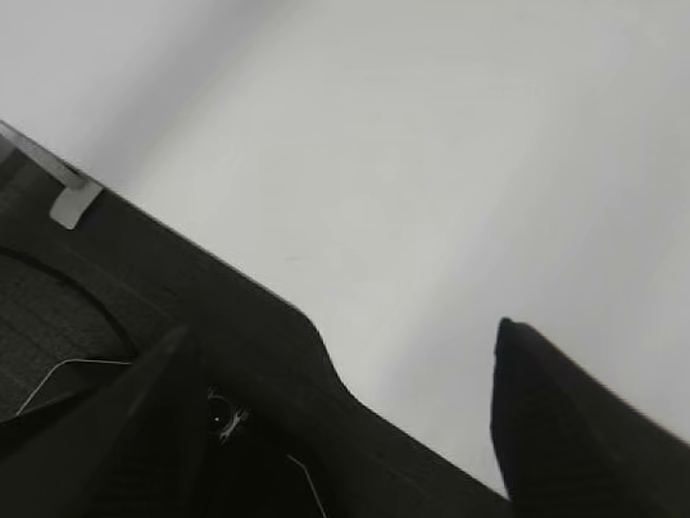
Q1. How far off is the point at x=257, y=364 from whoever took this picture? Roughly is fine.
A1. 116 centimetres, roughly.

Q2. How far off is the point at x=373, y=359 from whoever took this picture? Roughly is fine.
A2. 35 centimetres, roughly.

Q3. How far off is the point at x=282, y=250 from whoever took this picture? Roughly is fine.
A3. 37 centimetres, roughly.

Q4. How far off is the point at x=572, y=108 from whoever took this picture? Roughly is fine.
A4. 38 centimetres, roughly.

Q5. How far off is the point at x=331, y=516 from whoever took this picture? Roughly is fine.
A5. 107 centimetres, roughly.

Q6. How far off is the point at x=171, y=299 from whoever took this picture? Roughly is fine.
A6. 122 centimetres, roughly.

